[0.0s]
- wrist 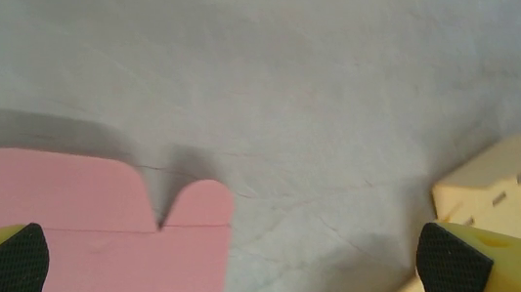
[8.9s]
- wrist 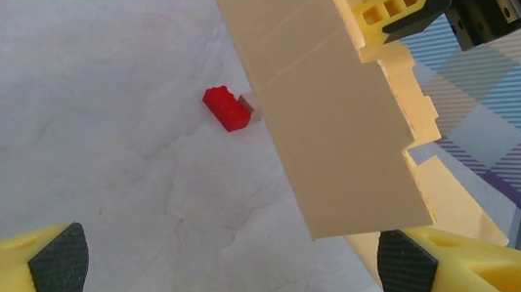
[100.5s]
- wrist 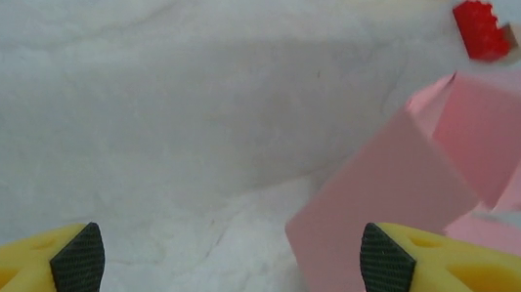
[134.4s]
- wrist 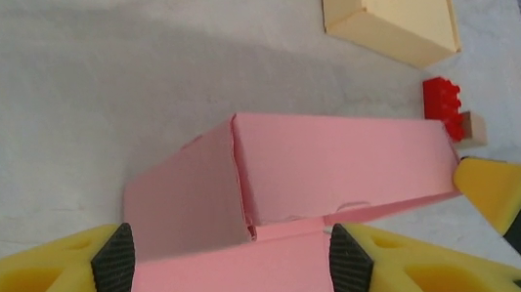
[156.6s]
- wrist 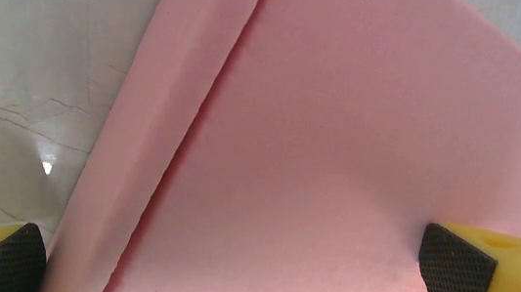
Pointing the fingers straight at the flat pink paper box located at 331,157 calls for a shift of 0.019 m to the right and 0.030 m up.
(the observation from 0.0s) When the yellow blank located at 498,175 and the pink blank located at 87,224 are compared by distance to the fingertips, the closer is the pink blank.
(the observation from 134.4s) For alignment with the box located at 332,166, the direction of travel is right.
